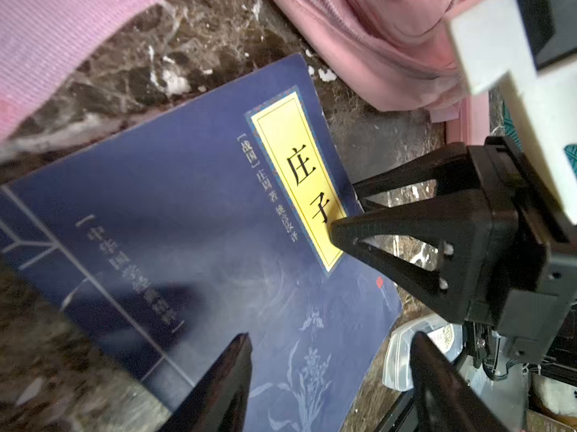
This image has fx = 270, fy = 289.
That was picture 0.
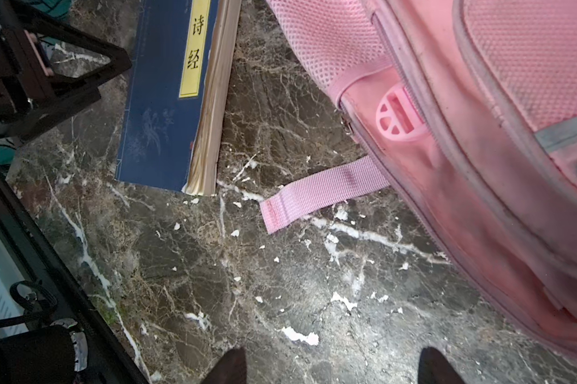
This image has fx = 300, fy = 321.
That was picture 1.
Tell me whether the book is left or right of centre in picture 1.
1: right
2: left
2
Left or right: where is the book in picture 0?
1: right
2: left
2
